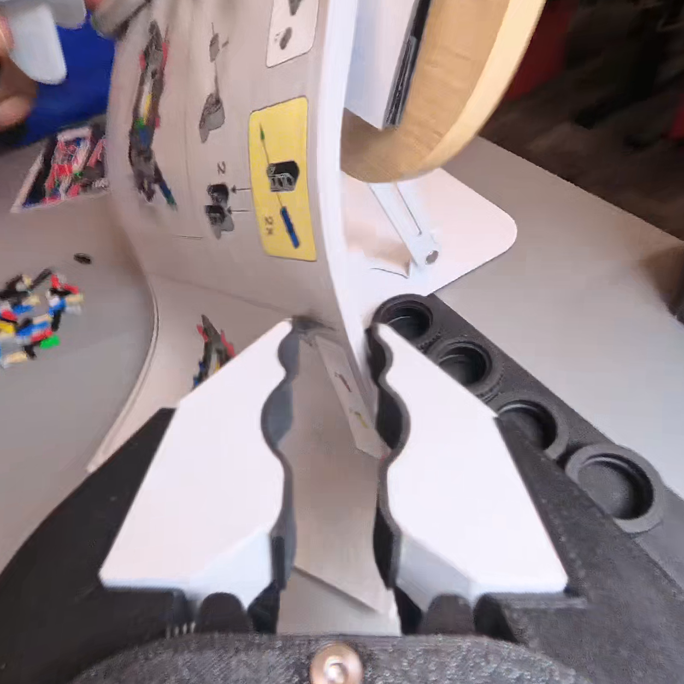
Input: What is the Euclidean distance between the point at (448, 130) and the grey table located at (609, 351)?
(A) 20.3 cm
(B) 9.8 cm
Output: (A)
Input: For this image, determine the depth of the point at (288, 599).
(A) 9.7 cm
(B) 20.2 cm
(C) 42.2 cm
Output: (B)
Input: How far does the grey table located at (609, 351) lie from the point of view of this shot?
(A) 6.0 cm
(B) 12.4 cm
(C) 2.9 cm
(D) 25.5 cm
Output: (D)
